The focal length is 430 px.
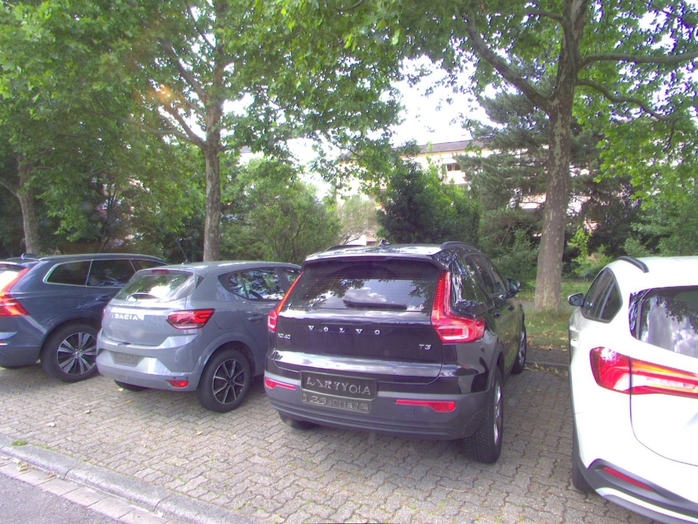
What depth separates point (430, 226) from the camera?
602 inches

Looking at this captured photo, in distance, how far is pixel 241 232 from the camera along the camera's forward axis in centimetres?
3544

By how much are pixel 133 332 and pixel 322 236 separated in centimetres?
1950

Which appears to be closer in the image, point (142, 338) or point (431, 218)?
point (142, 338)

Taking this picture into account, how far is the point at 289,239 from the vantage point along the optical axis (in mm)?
21003

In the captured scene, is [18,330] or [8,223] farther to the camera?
[8,223]

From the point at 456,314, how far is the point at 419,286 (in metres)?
0.31

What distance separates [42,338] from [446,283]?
16.9ft

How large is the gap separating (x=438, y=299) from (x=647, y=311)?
115 cm

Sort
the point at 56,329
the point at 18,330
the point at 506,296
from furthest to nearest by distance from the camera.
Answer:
the point at 56,329, the point at 18,330, the point at 506,296

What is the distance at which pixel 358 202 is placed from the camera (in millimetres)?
32163

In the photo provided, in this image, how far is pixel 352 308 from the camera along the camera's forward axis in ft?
9.43

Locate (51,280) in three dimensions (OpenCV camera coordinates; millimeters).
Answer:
(-3909, 241, 5654)

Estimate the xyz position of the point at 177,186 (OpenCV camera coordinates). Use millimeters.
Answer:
(-9275, -3929, 23392)

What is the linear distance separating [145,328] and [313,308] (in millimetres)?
2073

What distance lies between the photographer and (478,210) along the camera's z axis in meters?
15.6

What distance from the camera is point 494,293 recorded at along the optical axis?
155 inches

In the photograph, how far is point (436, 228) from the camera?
1543 cm

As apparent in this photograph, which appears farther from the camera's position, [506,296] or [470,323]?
[506,296]

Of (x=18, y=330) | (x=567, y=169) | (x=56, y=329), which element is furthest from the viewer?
(x=567, y=169)

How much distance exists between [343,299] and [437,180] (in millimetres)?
14467

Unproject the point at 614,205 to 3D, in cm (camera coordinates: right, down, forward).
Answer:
(1601, -330, 2574)

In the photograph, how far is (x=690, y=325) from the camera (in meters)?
1.98
